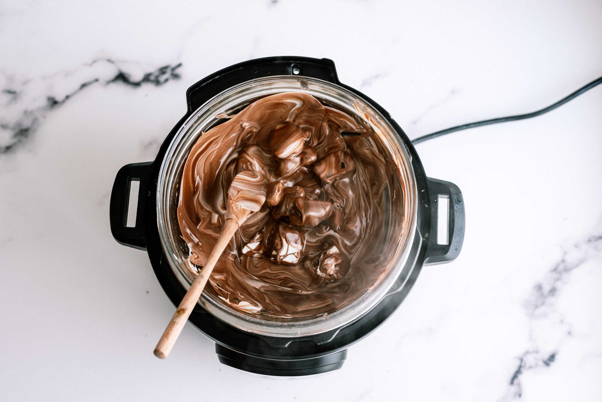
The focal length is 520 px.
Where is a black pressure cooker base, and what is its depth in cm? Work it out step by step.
Position in the image: (263, 345)
Opposite edges: (116, 174), (410, 288)
Apparent span = √((410 - 116)² + (288 - 174)²) = 315 px
Real span ≈ 30.7 cm
Depth = focal length · real span / apparent span = 520 · 30.7 / 315 = 50.7 cm
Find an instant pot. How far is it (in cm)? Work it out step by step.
Position in the image: (287, 333)
Opposite edges: (126, 165), (449, 261)
Apparent span = √((449 - 126)² + (261 - 165)²) = 337 px
Real span ≈ 32.6 cm
Depth = focal length · real span / apparent span = 520 · 32.6 / 337 = 50.3 cm
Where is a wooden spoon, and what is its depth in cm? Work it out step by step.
Position in the image: (201, 278)
Opposite edges: (158, 357), (263, 197)
Apparent span = √((263 - 158)² + (357 - 197)²) = 191 px
Real span ≈ 15.7 cm
Depth = focal length · real span / apparent span = 520 · 15.7 / 191 = 42.7 cm
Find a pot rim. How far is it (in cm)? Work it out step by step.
Position in the image: (210, 120)
Opposite edges: (201, 106), (374, 304)
Apparent span = √((374 - 201)² + (304 - 106)²) = 263 px
Real span ≈ 24.8 cm
Depth = focal length · real span / apparent span = 520 · 24.8 / 263 = 49.0 cm
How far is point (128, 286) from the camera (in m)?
0.60
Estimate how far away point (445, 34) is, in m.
0.64
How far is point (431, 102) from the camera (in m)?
0.63
